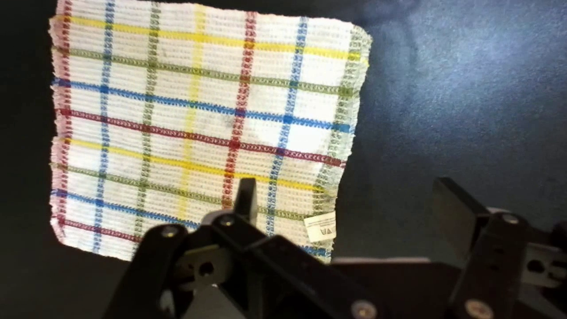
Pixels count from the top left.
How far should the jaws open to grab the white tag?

2.7 centimeters

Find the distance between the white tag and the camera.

28.7 centimeters

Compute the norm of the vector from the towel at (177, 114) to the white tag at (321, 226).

16.4 centimeters

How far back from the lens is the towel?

29.6 centimeters

